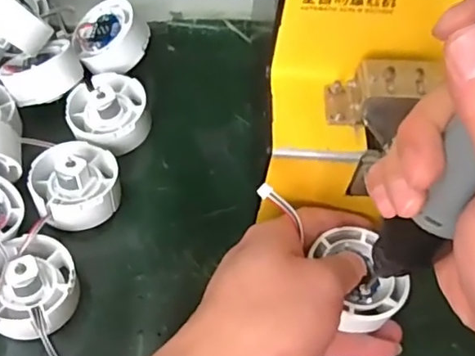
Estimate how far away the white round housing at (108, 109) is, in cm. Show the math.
Opposite edges: (65, 114), (150, 114)
Physical size ≈ 5.7 cm
Size in the image = 150 - 65 = 85 px
Focal length ≈ 560 px
Distance = focal length · physical size / size in the image = 560 · 5.7 / 85 = 37.6 cm
